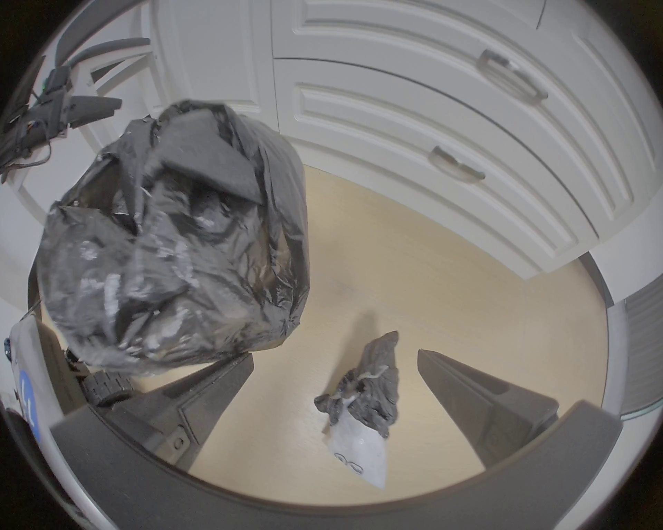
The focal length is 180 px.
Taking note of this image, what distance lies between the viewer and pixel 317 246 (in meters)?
0.353

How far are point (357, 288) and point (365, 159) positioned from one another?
0.898 feet

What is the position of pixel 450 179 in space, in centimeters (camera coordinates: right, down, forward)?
(23.4, -16.9, 29.3)

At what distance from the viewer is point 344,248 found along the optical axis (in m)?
0.355

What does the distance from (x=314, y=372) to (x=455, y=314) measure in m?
0.298

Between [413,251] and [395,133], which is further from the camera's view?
[413,251]

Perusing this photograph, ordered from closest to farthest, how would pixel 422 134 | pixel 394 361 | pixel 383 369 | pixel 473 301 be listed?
pixel 383 369, pixel 394 361, pixel 422 134, pixel 473 301

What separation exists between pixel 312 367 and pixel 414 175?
1.342 ft

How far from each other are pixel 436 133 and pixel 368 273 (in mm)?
283

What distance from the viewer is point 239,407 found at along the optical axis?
220mm

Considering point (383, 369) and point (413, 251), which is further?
point (413, 251)

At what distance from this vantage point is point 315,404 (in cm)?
23.5

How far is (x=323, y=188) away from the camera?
416 millimetres

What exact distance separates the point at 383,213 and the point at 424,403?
1.308ft

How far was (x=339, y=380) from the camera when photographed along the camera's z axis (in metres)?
0.257

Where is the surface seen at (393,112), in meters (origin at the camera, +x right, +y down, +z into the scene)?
(0.107, -0.265, 0.242)

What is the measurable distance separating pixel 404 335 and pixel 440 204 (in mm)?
295

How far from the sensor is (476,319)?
1.037 ft

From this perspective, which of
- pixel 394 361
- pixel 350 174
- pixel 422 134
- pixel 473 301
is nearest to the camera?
pixel 394 361

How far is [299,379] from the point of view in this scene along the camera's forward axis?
0.252 m

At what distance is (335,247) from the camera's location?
355 mm

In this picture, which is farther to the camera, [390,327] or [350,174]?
[350,174]

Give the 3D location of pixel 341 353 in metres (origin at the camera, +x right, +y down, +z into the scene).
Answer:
(0.016, 0.145, 0.275)
